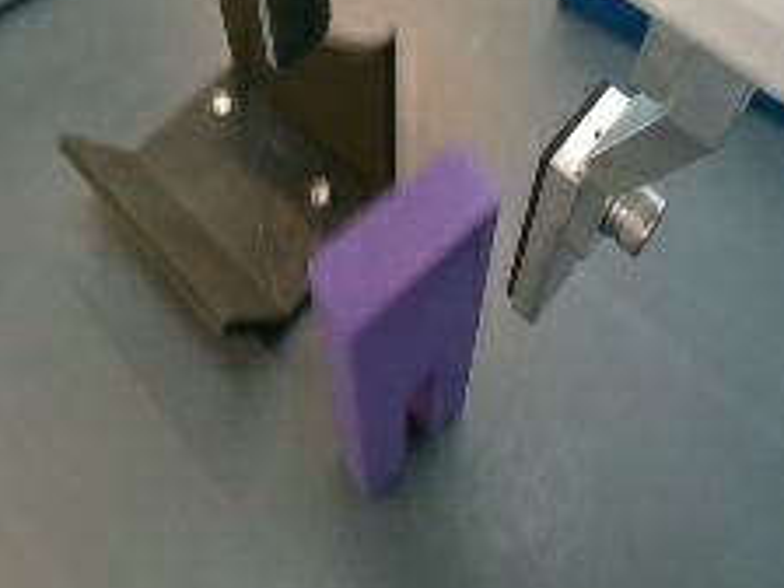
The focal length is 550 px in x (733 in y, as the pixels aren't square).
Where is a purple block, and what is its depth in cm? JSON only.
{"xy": [400, 292], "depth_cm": 13.8}
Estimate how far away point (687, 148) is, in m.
0.088
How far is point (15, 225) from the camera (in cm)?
27.8
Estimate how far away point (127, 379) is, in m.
0.238
